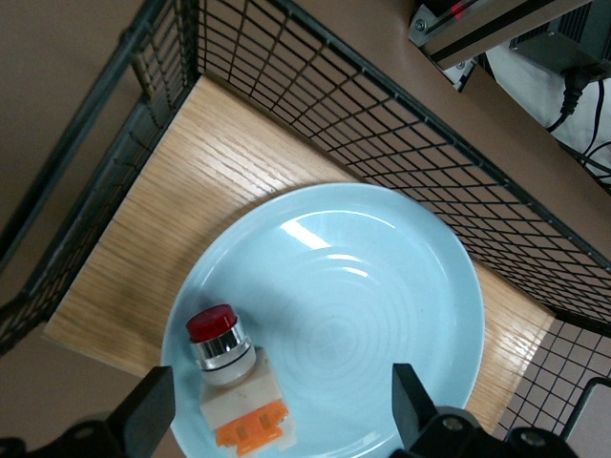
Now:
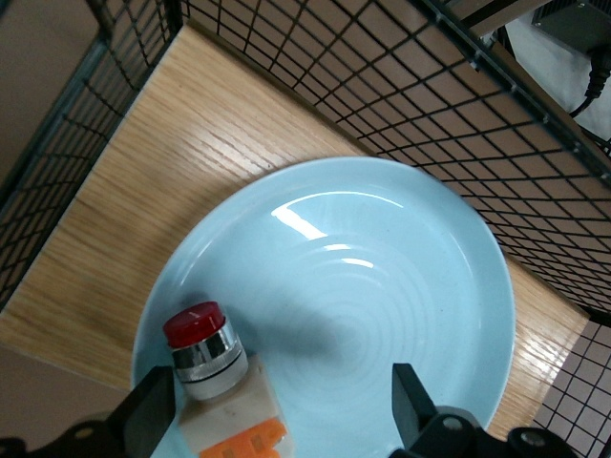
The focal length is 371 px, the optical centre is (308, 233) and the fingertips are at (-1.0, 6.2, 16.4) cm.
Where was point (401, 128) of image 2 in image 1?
[381, 160]
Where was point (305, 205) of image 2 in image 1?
[304, 222]
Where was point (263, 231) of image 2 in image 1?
[269, 243]
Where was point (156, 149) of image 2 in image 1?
[178, 177]
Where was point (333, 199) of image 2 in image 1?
[327, 217]
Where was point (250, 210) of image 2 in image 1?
[258, 226]
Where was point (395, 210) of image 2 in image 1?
[380, 225]
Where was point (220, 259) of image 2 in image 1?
[232, 266]
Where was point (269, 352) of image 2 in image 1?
[273, 347]
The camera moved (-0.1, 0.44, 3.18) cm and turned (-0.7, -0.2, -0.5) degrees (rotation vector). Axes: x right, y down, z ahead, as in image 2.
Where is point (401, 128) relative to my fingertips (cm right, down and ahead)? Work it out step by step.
In image 1: (381, 160)
Lens distortion: small
With the camera's turn undone = (381, 160) rotated by (0.7, 0.2, 0.5) degrees = (383, 156)
Disparity in y = 156 − 128 = 28 px
Pixels from centre = 156 − 233 = -77 px
Depth = (focal length × move down − pixels from centre × move ahead) ÷ disparity = (371 × 0.44 − (-77) × 3.18) ÷ 28 = (163.24 − (-244.86)) ÷ 28 = 408.1 ÷ 28 = 14.6 cm
Right of the camera = (x − centre x) × depth ÷ focal length = (401 − 308) × 14.6 ÷ 371 = 3.7 cm
Down from the camera = (y − centre y) × depth ÷ focal length = (128 − 233) × 14.6 ÷ 371 = -4.1 cm
Offset = (right, down, depth) − fingertips = (3.7, -4.1, 14.6) − (-1.0, 6.2, 16.4) = (4.7, -10.3, -1.8) cm
Would the fingertips close on that exact spot? no
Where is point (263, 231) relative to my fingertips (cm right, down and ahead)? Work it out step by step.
In image 1: (269, 243)
Lens distortion: small
With the camera's turn undone = (269, 243) rotated by (0.7, 0.2, 0.5) degrees = (270, 238)
Disparity in x = 270 − 263 = 7 px, too small to triangulate
Depth by eye ≈ 16.5 cm
Right of the camera = (x − centre x) × depth ÷ focal length = (263 − 308) × 16.5 ÷ 371 = -2.0 cm
Down from the camera = (y − centre y) × depth ÷ focal length = (231 − 233) × 16.5 ÷ 371 = -0.1 cm
Offset = (right, down, depth) − fingertips = (-2.0, -0.1, 16.5) − (-1.0, 6.2, 16.4) = (-1.0, -6.3, 0.1) cm
Would the fingertips close on that exact spot? no
